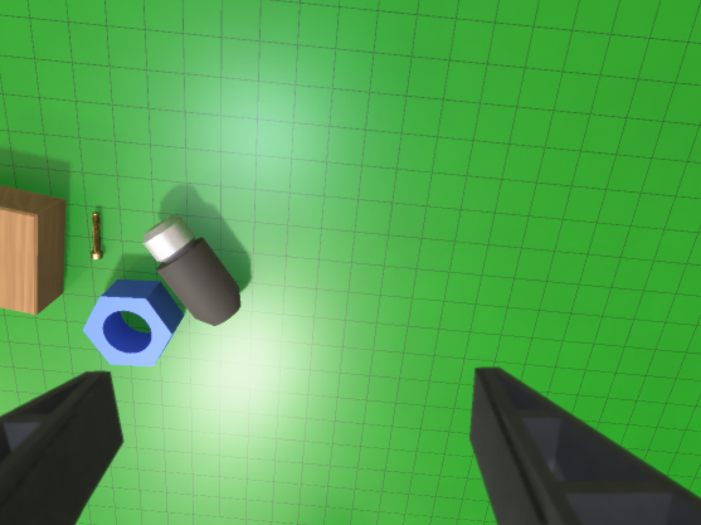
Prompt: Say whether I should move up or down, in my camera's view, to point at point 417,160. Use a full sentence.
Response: In the wrist camera frame, the gripper points at point 417,160 by going up.

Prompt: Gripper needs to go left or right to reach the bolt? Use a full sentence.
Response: In this image, the bolt sits on the gripper's left.

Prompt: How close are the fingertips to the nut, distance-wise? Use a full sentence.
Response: Distance from the claw tips to the nut is estimated at 16.5 cm.

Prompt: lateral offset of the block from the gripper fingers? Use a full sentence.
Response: The sideways correction needed to align the end effector with the block is 12.2 cm to the left.

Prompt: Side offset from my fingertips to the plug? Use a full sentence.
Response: The horizontal offset in the image from the tool tip to the plug is 5.0 cm to the left.

